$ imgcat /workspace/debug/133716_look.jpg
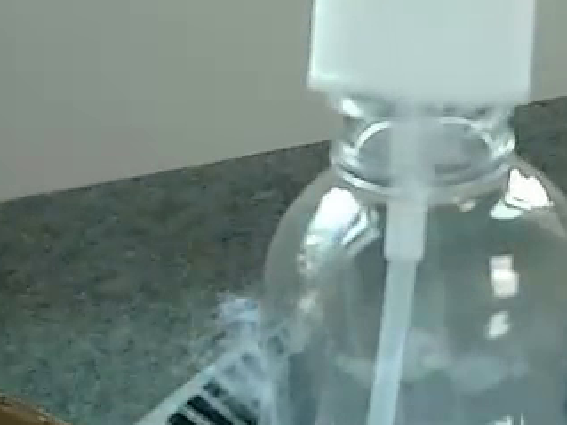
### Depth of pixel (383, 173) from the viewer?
0.092 metres

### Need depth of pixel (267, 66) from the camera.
0.424 metres

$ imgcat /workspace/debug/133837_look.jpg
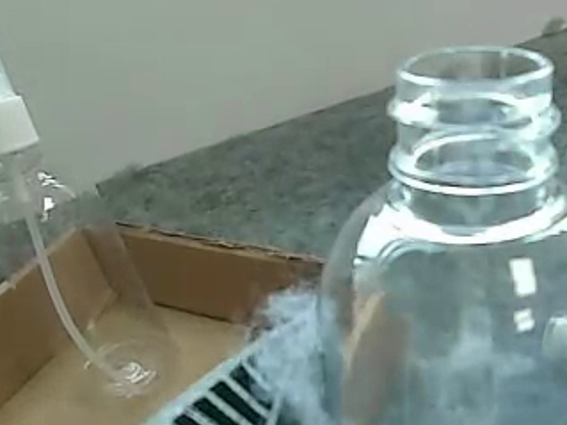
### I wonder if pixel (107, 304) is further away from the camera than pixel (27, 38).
no

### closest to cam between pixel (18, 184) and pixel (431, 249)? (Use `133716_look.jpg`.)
pixel (431, 249)

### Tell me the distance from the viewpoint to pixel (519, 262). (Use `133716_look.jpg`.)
0.096 metres

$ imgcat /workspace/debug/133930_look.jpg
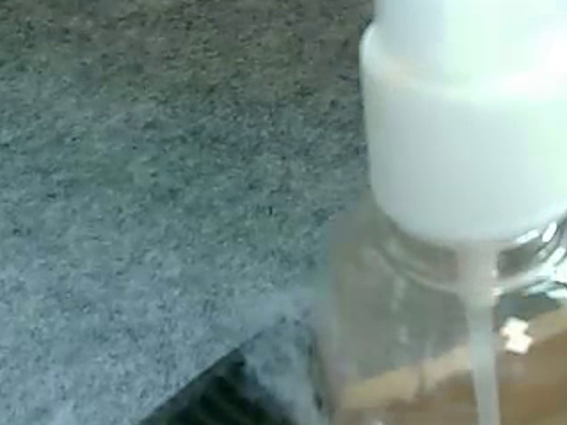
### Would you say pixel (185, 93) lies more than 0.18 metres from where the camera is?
yes

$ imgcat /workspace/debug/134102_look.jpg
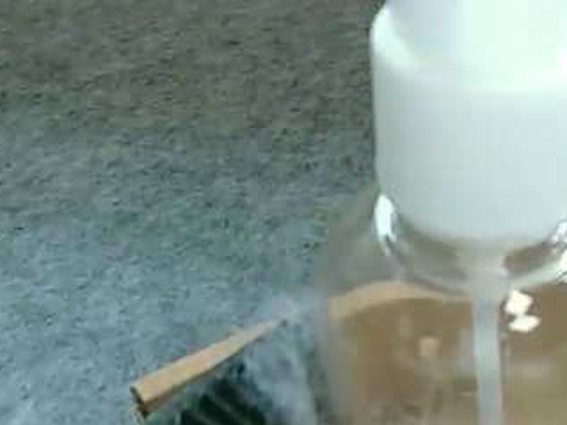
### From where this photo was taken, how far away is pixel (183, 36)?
0.352 metres

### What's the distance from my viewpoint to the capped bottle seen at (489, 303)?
0.098 metres

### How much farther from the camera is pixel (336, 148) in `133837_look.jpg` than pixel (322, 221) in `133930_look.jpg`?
0.211 metres

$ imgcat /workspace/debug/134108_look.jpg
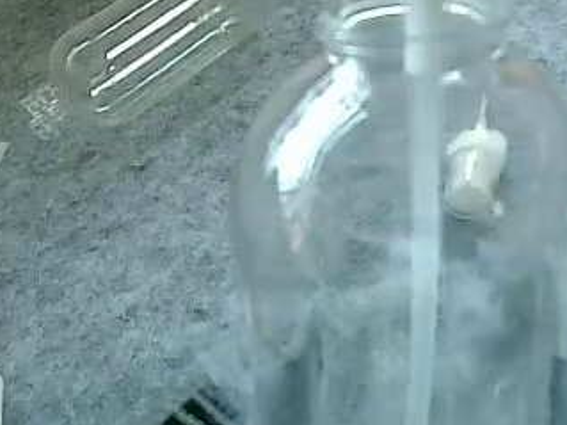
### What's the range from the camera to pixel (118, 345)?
0.258 metres

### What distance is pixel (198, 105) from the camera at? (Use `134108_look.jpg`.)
0.343 metres

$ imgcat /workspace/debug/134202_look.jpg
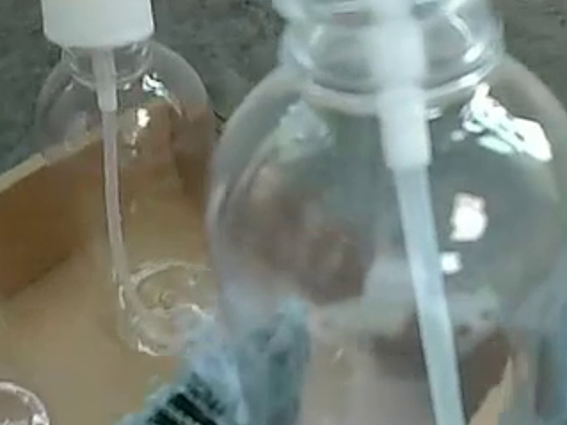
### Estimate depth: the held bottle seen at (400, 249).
0.087 metres

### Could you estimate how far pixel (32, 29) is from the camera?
0.399 metres

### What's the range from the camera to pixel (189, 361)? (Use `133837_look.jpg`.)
0.325 metres

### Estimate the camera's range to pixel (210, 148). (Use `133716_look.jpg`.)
0.441 metres

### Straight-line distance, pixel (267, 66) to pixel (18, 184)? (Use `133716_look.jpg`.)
0.140 metres

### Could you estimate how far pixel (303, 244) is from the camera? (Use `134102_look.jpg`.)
0.239 metres

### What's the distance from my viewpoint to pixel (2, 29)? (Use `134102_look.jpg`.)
0.385 metres

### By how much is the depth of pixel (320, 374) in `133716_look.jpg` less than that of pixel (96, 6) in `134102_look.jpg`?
0.284 metres

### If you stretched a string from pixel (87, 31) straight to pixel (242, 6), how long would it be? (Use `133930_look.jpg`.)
0.059 metres

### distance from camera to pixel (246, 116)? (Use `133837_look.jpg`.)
0.463 metres

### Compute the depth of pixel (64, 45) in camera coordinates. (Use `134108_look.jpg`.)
0.403 metres

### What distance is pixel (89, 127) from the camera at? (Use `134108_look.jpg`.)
0.348 metres

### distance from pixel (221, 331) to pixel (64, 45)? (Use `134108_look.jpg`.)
0.210 metres

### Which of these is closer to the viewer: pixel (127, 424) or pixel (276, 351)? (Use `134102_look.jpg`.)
pixel (276, 351)

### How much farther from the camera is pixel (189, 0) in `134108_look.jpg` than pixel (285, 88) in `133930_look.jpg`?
0.133 metres

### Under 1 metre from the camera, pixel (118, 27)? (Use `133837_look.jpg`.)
yes

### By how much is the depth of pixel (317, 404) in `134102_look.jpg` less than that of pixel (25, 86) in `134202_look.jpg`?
0.254 metres

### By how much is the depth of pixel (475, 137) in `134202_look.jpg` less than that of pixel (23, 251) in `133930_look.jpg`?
0.154 metres

